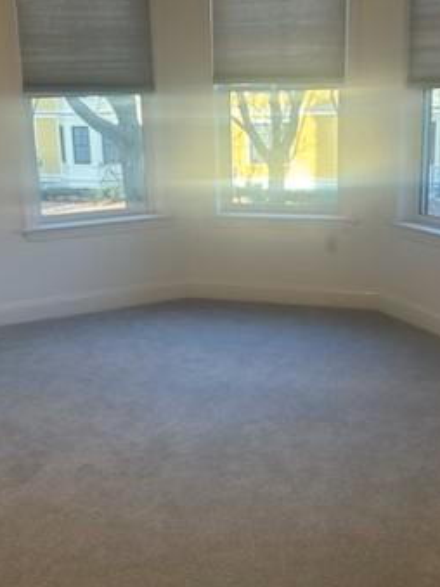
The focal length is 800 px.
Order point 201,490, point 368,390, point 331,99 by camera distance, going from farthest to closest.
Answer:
point 331,99, point 368,390, point 201,490

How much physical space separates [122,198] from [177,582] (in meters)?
3.35

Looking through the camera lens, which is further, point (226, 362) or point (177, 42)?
point (177, 42)

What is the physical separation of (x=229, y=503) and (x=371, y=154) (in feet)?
9.06

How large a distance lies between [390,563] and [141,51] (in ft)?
11.9

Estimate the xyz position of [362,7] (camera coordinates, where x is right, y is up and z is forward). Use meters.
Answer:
(0.84, 1.69, 4.74)

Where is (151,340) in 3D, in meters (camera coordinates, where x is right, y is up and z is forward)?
(-0.40, -0.28, 4.70)

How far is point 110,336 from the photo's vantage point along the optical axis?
479 cm

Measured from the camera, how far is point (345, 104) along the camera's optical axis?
495 cm

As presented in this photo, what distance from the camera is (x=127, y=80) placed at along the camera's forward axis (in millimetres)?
5057

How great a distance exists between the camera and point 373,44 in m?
4.77

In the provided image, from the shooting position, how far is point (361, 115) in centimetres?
492

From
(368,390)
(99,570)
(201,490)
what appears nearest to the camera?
(99,570)

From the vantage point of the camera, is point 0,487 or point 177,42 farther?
point 177,42

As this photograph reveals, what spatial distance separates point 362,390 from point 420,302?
3.73 ft

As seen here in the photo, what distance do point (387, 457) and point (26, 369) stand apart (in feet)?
6.67

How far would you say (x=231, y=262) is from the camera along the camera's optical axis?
215 inches

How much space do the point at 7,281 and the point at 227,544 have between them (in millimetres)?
2931

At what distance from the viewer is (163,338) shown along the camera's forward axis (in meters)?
4.73

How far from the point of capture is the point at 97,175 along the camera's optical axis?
5.26 metres

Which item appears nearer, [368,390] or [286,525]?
[286,525]

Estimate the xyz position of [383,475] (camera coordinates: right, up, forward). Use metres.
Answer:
(0.63, -0.70, 3.05)

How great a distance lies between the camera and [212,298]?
18.0ft
